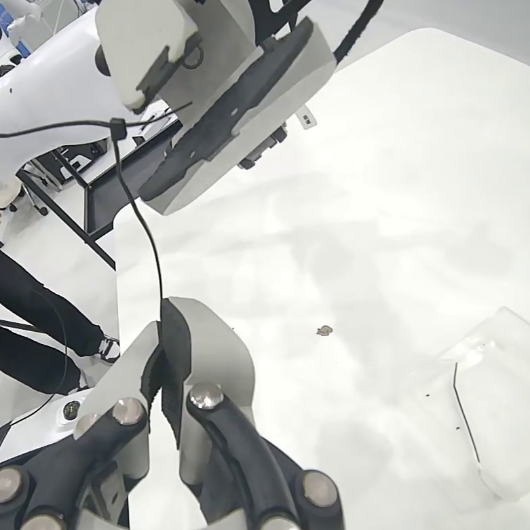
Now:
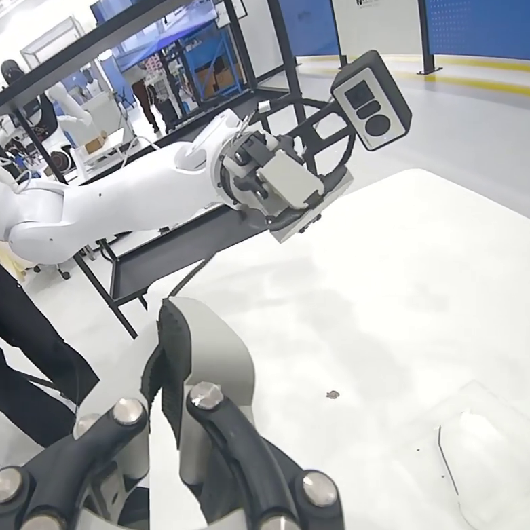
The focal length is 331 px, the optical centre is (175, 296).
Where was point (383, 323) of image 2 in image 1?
[386, 239]
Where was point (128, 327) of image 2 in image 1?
[108, 259]
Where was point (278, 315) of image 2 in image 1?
[261, 240]
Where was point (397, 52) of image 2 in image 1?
out of view
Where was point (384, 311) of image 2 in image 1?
[388, 223]
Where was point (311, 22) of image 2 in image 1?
out of view
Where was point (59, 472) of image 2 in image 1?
on the gripper
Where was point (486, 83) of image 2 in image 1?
out of view
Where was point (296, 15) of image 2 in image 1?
out of view
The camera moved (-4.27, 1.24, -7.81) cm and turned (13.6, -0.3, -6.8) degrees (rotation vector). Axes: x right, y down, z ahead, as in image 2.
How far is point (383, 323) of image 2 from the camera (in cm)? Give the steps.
Same point in image 1: (386, 239)
Lens distortion: too large to triangulate
Depth by eye ≈ 40.8 cm
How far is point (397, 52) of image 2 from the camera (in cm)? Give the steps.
Same point in image 1: out of view, so can't triangulate
Depth by eye ≈ 228.0 cm
